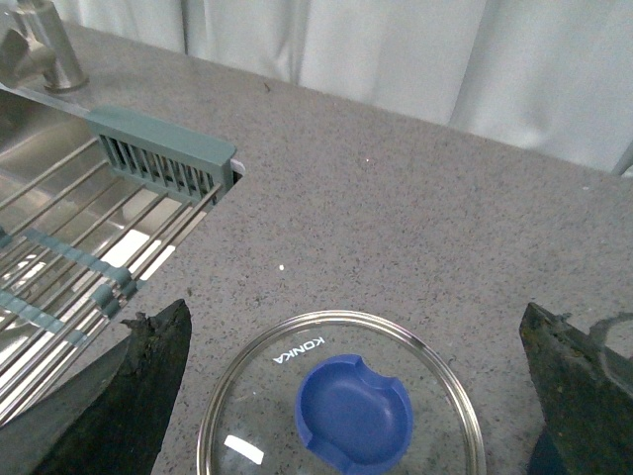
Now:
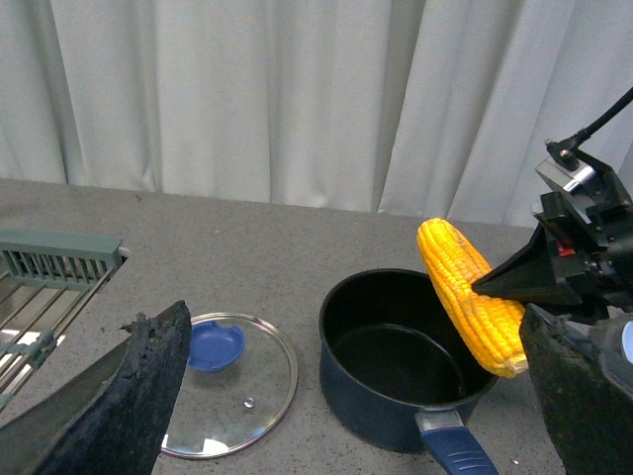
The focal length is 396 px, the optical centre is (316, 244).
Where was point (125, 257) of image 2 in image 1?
[238, 175]
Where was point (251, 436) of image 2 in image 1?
out of view
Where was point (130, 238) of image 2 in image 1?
[247, 148]
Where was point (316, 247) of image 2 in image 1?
[517, 220]
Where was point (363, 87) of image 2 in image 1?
out of view
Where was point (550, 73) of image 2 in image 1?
out of view
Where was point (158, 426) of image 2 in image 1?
on the gripper
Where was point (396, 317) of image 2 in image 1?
out of view
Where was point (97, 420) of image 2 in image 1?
on the gripper
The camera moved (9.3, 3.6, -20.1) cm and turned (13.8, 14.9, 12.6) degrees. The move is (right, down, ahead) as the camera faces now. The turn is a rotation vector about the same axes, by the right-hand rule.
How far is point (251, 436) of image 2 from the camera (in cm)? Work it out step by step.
In image 1: out of view, so can't triangulate
Estimated depth ≈ 35.6 cm
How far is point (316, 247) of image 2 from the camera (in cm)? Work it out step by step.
In image 1: (517, 220)
Lens distortion: small
Without the rotation = (517, 220) rotated by (-13.8, -14.9, -12.6) degrees = (402, 285)
Parallax in x = 402 − 316 = 86 px
Pixels from centre = 402 − 316 = 86 px
Depth = (focal length × move right − pixels from centre × move ahead) / parallax = (396 × 9.3 − 86 × (-20.1)) / 86 = (3682.8 − (-1728.6)) / 86 = 5411.4 / 86 = 62.9 cm
